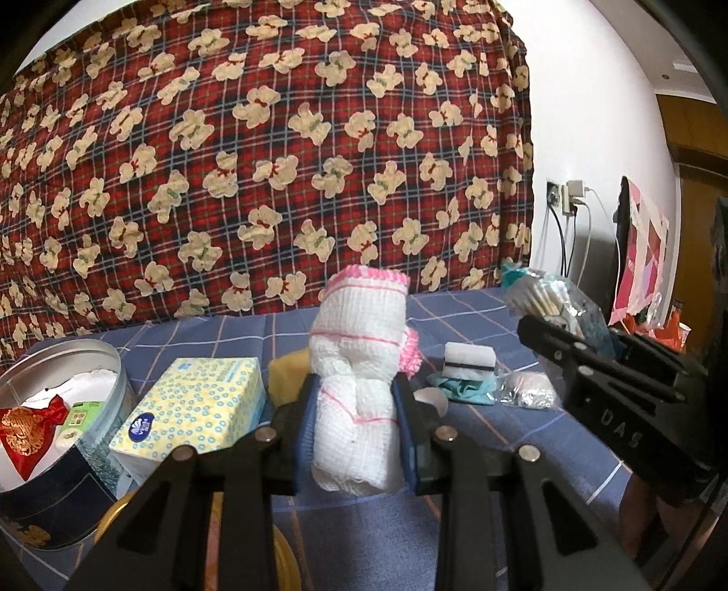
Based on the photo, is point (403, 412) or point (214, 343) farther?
point (214, 343)

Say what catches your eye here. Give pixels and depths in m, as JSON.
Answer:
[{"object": "blue checked bed", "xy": [561, 443], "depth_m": 0.181}]

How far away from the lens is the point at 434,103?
430 mm

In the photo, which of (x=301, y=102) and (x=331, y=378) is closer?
(x=331, y=378)

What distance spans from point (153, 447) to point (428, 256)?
0.540m

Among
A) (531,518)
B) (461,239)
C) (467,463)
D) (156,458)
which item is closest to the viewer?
(531,518)

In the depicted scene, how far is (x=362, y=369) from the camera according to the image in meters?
0.110

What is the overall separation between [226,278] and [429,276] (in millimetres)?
399

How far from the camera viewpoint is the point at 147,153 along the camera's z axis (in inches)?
11.76

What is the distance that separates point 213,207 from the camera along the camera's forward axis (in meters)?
0.382

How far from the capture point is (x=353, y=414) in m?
0.097

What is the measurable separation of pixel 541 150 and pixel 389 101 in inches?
19.05

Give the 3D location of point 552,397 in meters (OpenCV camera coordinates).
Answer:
(0.206, 0.091, 0.228)

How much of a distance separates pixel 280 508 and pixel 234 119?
492 mm

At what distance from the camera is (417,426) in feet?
0.263

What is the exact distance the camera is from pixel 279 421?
0.084 m

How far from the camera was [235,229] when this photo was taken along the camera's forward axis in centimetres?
41.2

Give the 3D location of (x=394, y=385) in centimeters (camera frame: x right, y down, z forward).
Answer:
(1.5, 3.0, 10.8)
